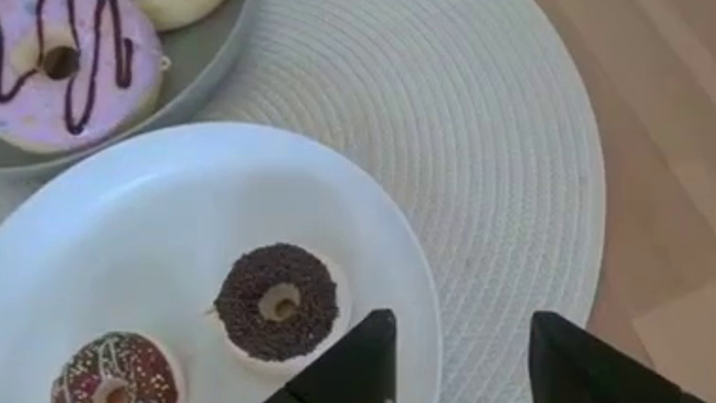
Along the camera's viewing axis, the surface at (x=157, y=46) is 28.7 cm out.
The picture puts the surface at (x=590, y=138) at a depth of 25.4 cm.
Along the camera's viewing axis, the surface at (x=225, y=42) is 28.9 cm out.
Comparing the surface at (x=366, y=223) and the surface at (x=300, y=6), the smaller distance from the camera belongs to the surface at (x=366, y=223).
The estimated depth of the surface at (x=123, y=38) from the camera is 27.7 cm.
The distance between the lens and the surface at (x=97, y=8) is 27.7 cm.
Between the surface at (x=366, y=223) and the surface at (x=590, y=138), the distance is 10.2 cm.
